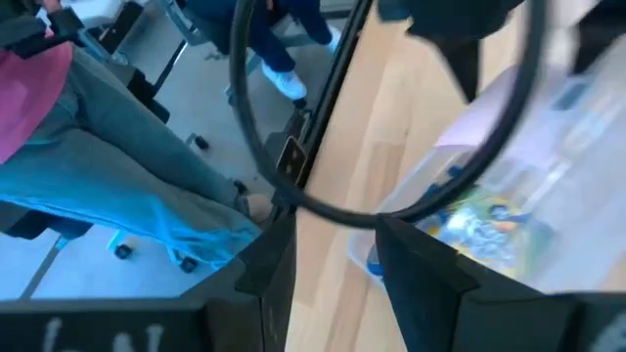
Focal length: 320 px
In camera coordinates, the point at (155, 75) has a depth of 2114 mm.
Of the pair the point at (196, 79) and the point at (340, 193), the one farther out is the point at (196, 79).
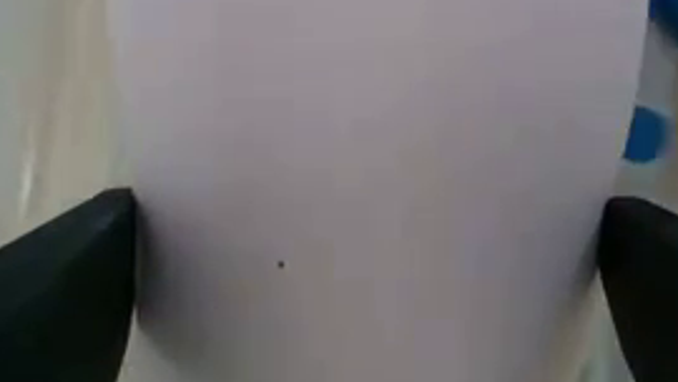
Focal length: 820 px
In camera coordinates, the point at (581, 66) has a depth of 95 mm.
